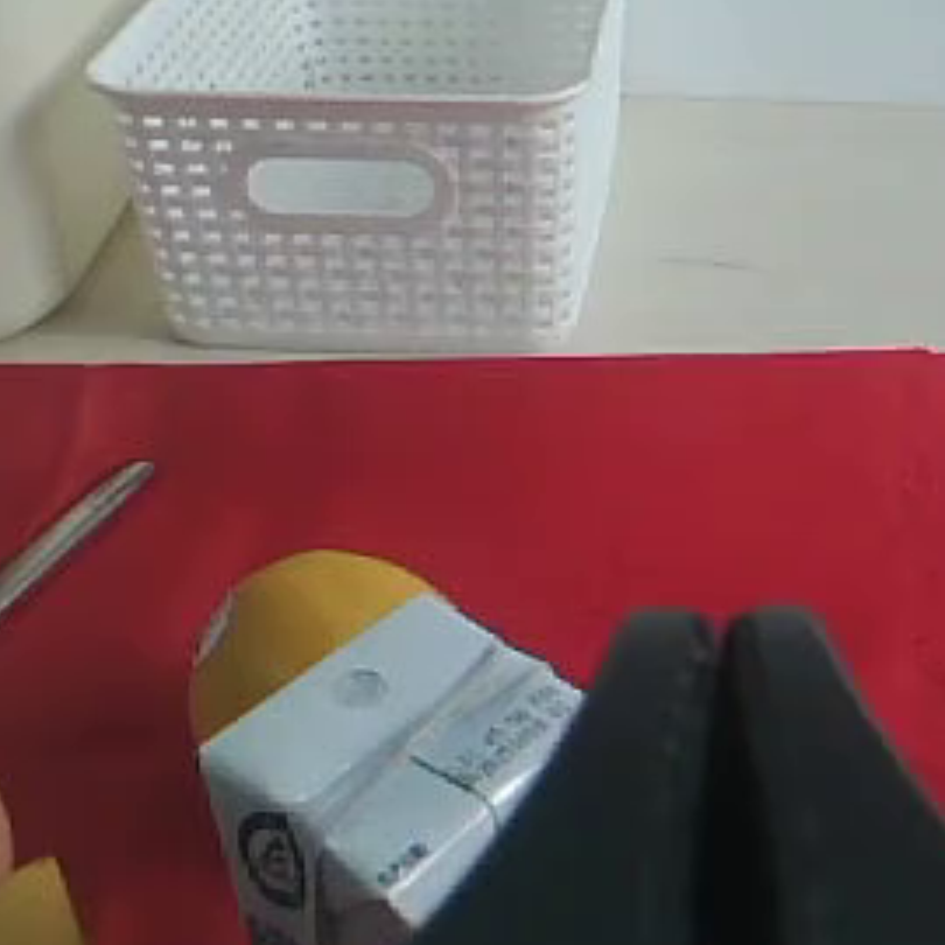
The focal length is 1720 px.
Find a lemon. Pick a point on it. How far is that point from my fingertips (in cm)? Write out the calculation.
Where the fingertips would meet: pixel (727, 742), depth ≈ 12.0 cm
Lemon: pixel (306, 603), depth ≈ 34.3 cm
Ahead = object depth - fingertip depth = 34.3 - 12.0 = 22.3 cm
Right of the fingertips ≈ -8.1 cm
Down from the fingertips ≈ 3.5 cm
Straight-line distance = √(ahead² + right² + down²) = √(22.3² + (-8.1)² + 3.5²) = 24.0 cm
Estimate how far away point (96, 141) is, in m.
0.560
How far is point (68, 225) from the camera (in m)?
0.543
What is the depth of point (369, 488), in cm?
45.9
